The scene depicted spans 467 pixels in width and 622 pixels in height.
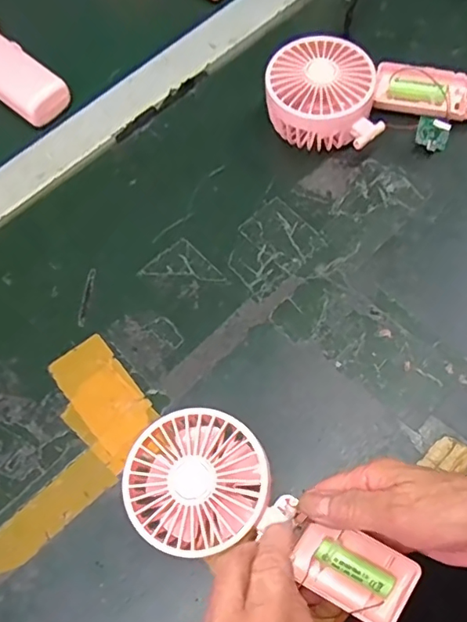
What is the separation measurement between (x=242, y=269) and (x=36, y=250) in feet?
0.535

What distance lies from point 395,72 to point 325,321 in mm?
244

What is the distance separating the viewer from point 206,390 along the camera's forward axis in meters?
0.377

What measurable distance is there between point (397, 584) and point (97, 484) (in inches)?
8.16

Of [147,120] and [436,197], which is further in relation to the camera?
[147,120]

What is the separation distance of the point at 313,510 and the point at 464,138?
35.4 cm

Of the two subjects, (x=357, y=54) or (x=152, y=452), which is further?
(x=357, y=54)

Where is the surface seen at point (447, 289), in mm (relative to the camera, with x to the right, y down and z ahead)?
(167, -14, 406)

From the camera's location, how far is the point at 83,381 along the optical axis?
39.1 centimetres

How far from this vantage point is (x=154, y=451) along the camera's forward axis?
315 millimetres

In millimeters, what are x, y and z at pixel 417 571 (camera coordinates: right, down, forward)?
(108, 152, 274)

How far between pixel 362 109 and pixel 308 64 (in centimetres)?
5.5

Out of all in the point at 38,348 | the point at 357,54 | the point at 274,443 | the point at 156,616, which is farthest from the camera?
the point at 357,54

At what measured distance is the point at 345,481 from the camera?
294 millimetres

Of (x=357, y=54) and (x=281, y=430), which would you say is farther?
(x=357, y=54)

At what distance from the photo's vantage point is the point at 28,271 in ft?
1.450

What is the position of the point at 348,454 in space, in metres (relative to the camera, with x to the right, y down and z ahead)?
(0.080, 0.100, 0.345)

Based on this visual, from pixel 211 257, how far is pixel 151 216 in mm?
63

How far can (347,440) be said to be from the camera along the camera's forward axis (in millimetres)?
351

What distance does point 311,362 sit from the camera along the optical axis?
0.382m

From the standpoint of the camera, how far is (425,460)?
0.338 metres

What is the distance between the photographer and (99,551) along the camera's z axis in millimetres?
327

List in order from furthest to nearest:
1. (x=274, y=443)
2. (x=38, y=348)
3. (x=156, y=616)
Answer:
(x=38, y=348), (x=274, y=443), (x=156, y=616)
